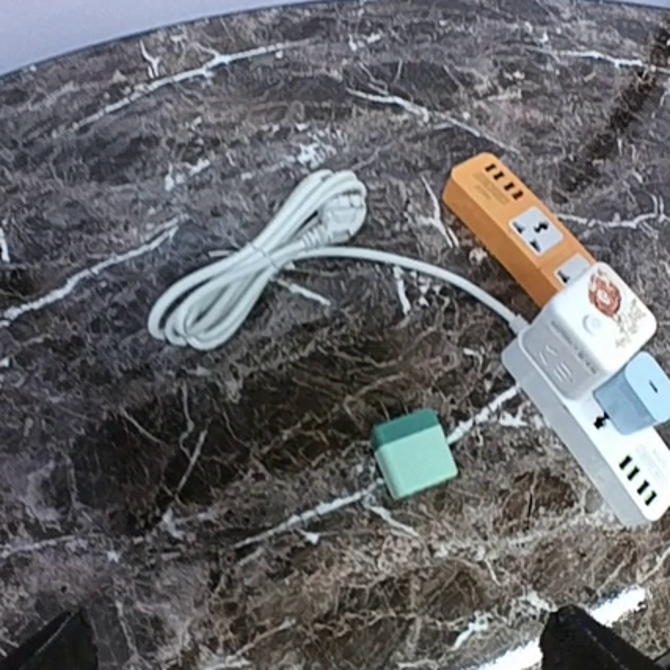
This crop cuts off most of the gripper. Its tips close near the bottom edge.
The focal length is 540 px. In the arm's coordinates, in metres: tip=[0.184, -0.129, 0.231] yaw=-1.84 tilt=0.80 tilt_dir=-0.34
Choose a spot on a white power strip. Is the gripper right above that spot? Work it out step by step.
White power strip: pixel (625, 471)
Going straight down, the gripper lands at: (298, 595)
Gap right in the image ~ 0.212 m
Gap up in the image ~ 0.060 m
Image right, in the arm's axes = (cos(yaw), sin(yaw)) = (cos(-1.84), sin(-1.84)) = (-0.266, -0.964)
Image up, in the arm's axes = (-sin(yaw), cos(yaw)) = (0.964, -0.266)
Move = gap right * image right + gap up * image up = 0.212 * (-0.266, -0.964) + 0.060 * (0.964, -0.266) = (0.001, -0.220) m
Goal = tip + move = (0.184, -0.129) + (0.001, -0.220) = (0.185, -0.349) m
Length of the move = sqrt(0.001**2 + (-0.220)**2) = 0.220 m
Lined up (within 0.02 m)? 0.220 >= 0.02, so no
